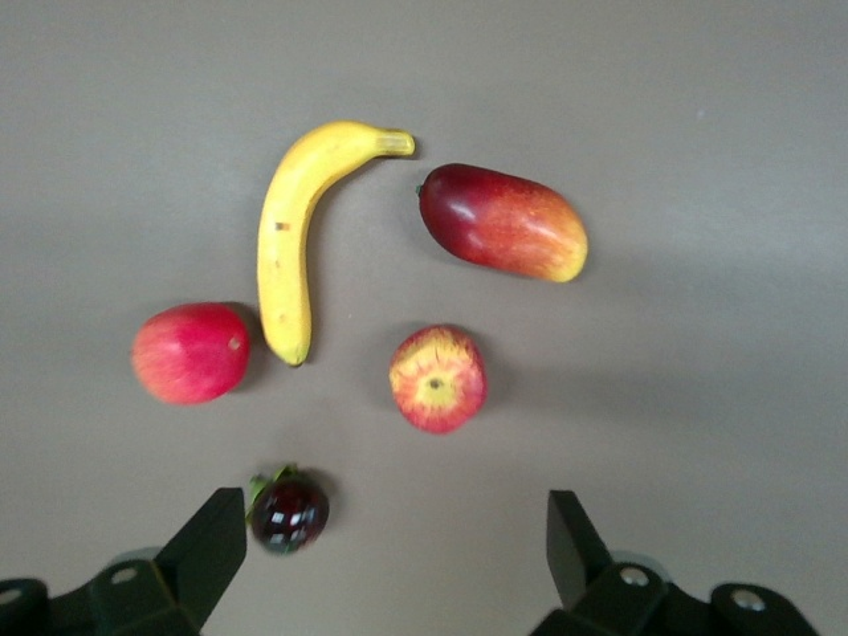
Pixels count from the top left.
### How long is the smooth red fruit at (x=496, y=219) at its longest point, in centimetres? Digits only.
11.7

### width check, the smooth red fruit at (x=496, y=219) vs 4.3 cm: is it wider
yep

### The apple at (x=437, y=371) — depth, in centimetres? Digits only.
34.2

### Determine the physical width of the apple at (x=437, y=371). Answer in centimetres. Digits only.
6.6

